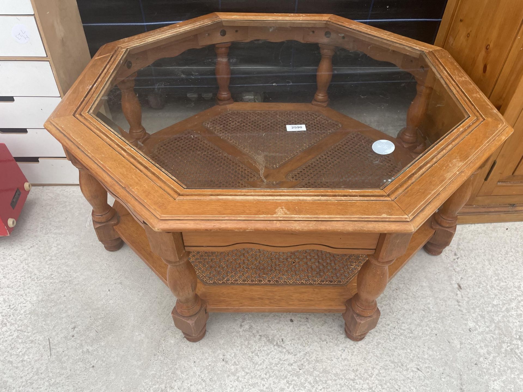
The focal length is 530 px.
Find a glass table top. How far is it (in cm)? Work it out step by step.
Location: (280, 111)
Edge pixels: (94, 111), (465, 114)
Apparent size = sqrt((465 - 94)**2 + (114 - 111)**2) = 371 px
Physical size ~ 79.5 cm
Distance = focal length * physical size / apparent size = 530 * 79.5 / 371 = 113.6 cm
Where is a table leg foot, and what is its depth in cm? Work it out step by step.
Location: (359, 322)
Edge pixels: (343, 319), (376, 325)
Apparent size = sqrt((376 - 343)**2 + (325 - 319)**2) = 34 px
Physical size ~ 6.9 cm
Distance = focal length * physical size / apparent size = 530 * 6.9 / 34 = 107.6 cm
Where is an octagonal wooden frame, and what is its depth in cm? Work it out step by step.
Location: (268, 207)
Edge pixels: (45, 126), (484, 157)
Apparent size = sqrt((484 - 45)**2 + (157 - 126)**2) = 440 px
Physical size ~ 75.9 cm
Distance = focal length * physical size / apparent size = 530 * 75.9 / 440 = 91.4 cm
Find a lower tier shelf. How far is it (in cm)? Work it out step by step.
Location: (261, 282)
Edge pixels: (119, 235), (389, 279)
Apparent size = sqrt((389 - 119)**2 + (279 - 235)**2) = 274 px
Physical size ~ 60.5 cm
Distance = focal length * physical size / apparent size = 530 * 60.5 / 274 = 117.0 cm
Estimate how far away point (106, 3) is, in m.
1.490
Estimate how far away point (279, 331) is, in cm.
117.9
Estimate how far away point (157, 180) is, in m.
0.909
